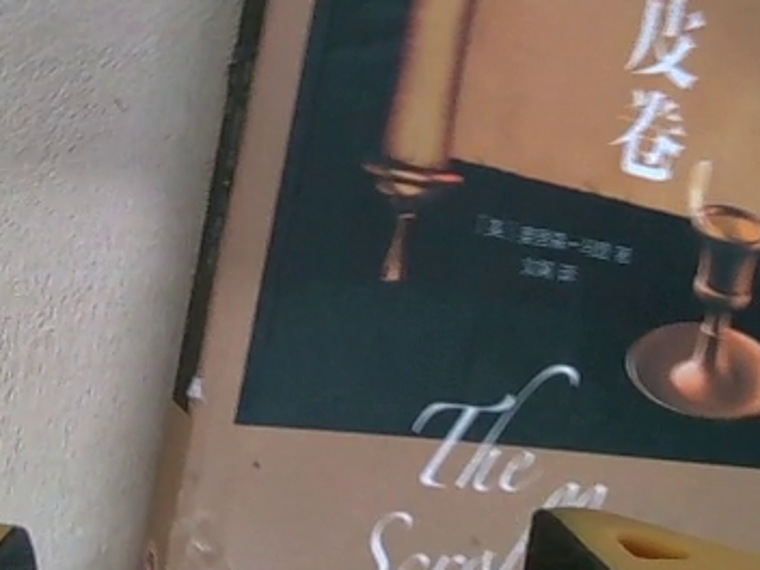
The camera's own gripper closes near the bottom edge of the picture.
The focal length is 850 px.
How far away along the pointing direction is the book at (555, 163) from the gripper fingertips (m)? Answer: Around 0.06 m.
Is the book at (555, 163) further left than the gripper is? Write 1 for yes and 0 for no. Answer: 0
